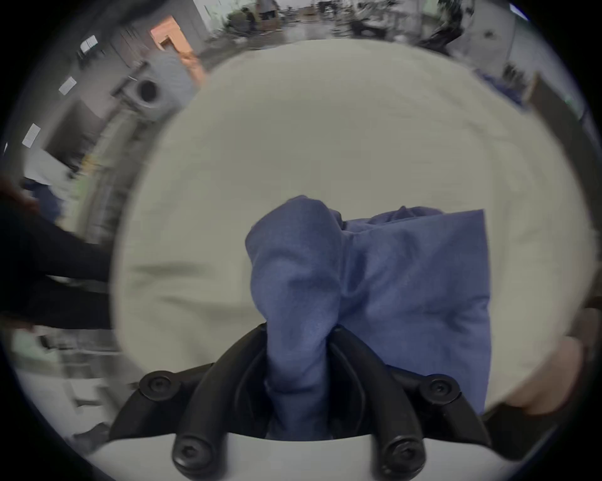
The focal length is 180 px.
- point (282,85) camera distance: 31 cm
